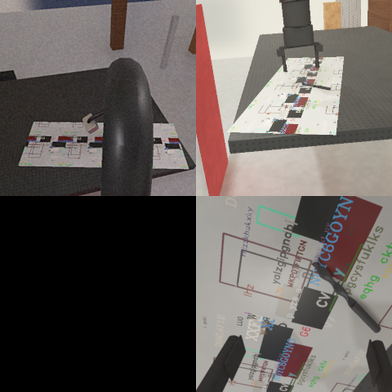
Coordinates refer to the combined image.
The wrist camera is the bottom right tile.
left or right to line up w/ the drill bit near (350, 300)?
Right.
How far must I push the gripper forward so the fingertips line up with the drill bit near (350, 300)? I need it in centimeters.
4.9 centimeters.
